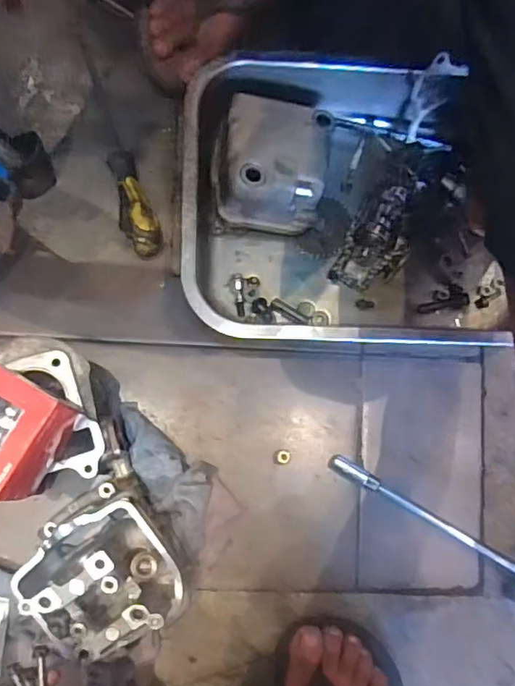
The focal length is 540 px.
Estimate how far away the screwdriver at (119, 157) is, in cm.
50.6
